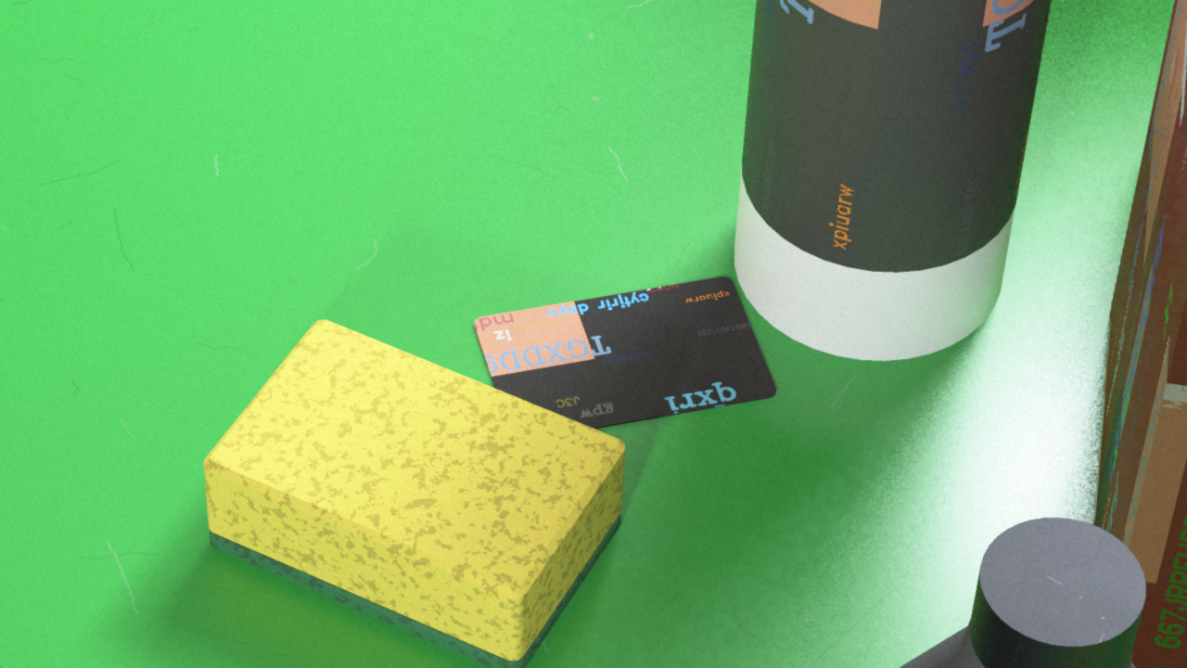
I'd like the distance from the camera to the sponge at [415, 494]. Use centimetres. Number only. 97.5
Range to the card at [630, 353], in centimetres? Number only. 106.7
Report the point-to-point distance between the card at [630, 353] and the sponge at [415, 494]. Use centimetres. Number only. 11.9
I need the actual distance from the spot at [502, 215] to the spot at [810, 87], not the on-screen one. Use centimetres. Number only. 14.9
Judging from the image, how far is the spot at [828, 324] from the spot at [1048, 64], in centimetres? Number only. 16.3
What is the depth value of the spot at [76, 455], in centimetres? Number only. 103.2
